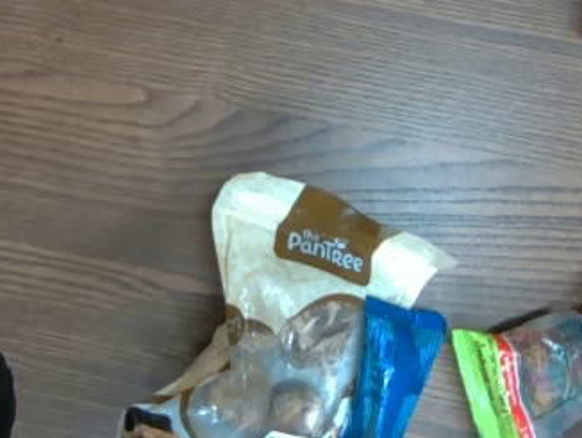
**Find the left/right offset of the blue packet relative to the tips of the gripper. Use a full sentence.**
The off-center distance of the blue packet from the gripper centerline is 61 mm right.

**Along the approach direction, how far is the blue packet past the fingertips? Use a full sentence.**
The axial distance from the jaws to the blue packet is 226 mm.

